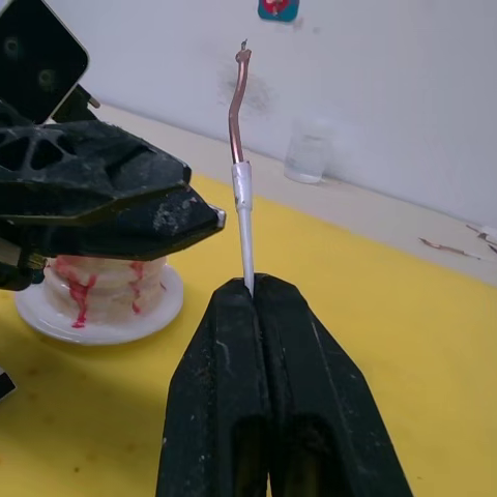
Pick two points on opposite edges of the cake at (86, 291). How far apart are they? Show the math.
Physical size ≈ 7.8 cm
Edges: (45, 291), (163, 291)
Apparent size = 163 - 45 = 118 px
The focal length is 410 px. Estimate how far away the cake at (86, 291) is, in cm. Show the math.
Distance = focal length × physical size / apparent size = 410 × 7.8 / 118 = 27.1 cm
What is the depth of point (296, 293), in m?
0.083
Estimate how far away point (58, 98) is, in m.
0.166
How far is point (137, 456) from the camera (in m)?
0.204
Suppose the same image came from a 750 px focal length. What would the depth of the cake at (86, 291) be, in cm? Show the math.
Distance = focal length × physical size / apparent size = 750 × 7.8 / 118 = 49.6 cm
